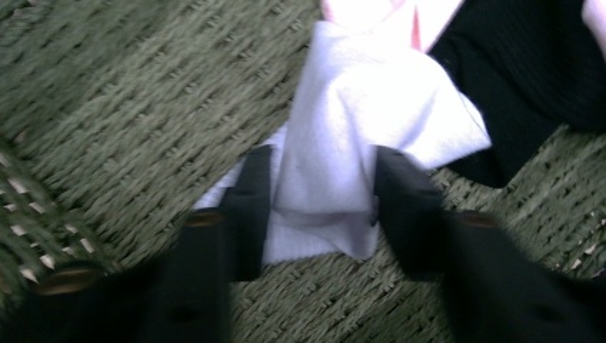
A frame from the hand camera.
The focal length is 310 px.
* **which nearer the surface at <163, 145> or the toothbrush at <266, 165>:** Toothbrush not found.
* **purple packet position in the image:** No purple packet in this image.
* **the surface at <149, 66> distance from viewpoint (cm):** 13.9
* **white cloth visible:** Yes.
